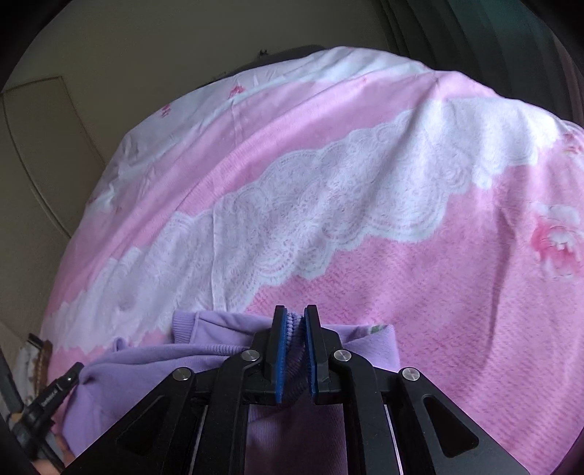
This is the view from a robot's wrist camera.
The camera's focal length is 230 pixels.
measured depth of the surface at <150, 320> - 20 centimeters
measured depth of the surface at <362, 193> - 16 centimeters
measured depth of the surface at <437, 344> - 10 centimeters
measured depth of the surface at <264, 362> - 8 centimeters
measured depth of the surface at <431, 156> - 14 centimeters
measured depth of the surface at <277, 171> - 21 centimeters
